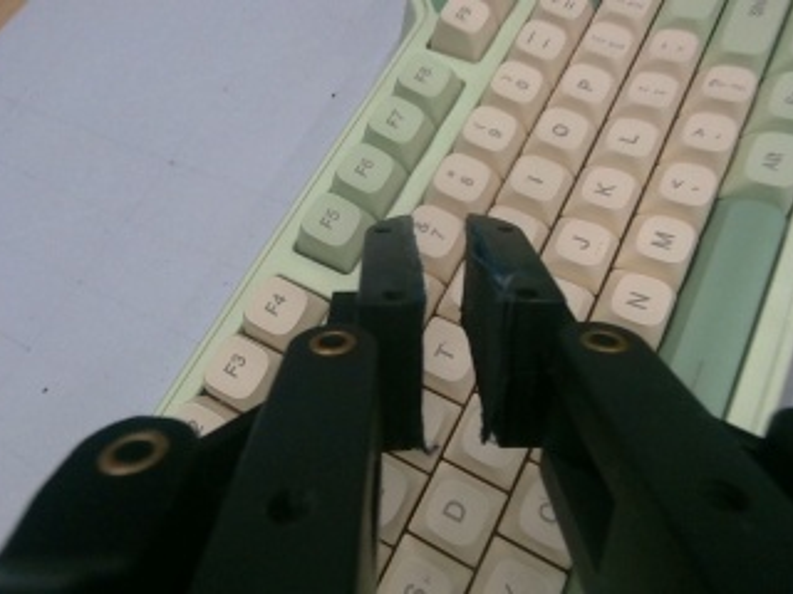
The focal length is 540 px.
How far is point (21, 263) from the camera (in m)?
0.21
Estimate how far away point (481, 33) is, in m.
0.17
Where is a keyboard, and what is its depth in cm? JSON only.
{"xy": [635, 124], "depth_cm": 15.6}
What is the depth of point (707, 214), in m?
0.15
